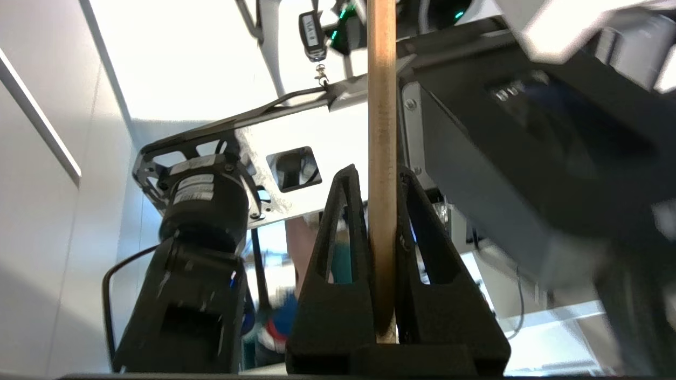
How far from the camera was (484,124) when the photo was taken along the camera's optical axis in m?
0.283

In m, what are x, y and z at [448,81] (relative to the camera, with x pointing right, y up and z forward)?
(0.107, 0.106, 0.339)

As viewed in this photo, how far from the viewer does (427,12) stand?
699 millimetres

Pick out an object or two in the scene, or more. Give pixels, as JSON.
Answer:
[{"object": "light wooden chopstick", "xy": [381, 156]}]

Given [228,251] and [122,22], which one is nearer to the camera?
[228,251]

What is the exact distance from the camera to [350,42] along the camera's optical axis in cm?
88.0

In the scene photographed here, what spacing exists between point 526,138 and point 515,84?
0.076m

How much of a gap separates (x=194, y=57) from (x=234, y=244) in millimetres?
821

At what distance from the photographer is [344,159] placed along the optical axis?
40.2 centimetres

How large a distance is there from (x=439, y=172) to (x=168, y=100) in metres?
0.990

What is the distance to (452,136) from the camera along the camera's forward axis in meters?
0.309

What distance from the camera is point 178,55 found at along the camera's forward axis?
0.967 m

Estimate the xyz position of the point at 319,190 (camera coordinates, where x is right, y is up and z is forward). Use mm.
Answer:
(-24, -1, 431)

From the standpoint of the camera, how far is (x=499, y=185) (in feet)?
0.826

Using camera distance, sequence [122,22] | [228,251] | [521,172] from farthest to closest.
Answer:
[122,22]
[228,251]
[521,172]

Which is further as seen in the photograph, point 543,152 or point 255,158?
point 255,158

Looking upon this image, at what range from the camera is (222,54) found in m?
0.991
